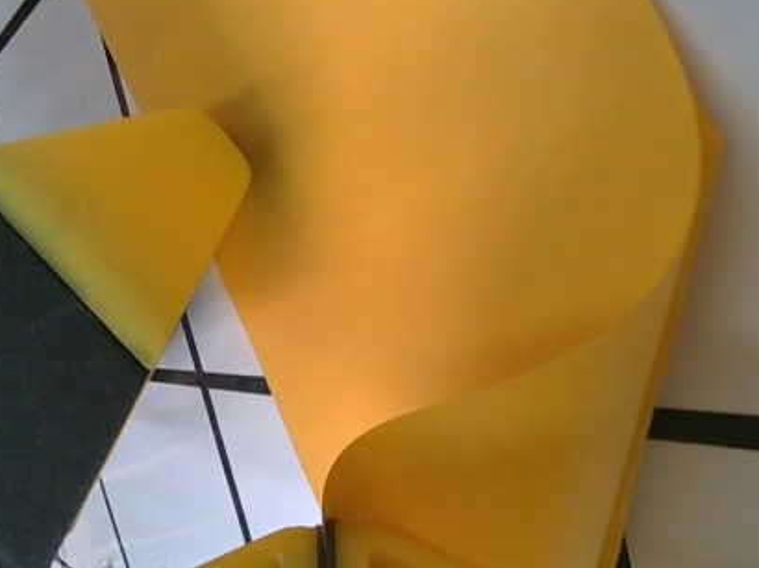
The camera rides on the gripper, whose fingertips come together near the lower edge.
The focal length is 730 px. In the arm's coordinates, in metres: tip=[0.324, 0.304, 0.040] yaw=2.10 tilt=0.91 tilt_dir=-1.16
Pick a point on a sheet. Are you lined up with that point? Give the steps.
Sheet: pixel (461, 176)
Where the gripper would land, going straight down: (470, 482)
Offset right in the image: about -0.003 m
Offset up in the image: about 0.046 m
Image right, in the arm's axes = (cos(yaw), sin(yaw)) = (cos(2.10), sin(2.10)) = (-0.505, 0.863)
Image up, in the arm's axes = (-sin(yaw), cos(yaw)) = (-0.863, -0.505)
Move = offset right * image right + offset up * image up = -0.003 * (-0.505, 0.863) + 0.046 * (-0.863, -0.505) = (-0.038, -0.026) m
Target = tip + move = (0.324, 0.304) + (-0.038, -0.026) = (0.286, 0.278) m
Length of the move = sqrt((-0.038)^2 + (-0.026)^2) = 0.046 m
Lined up (within 0.02 m)? 0.046 >= 0.02, so no
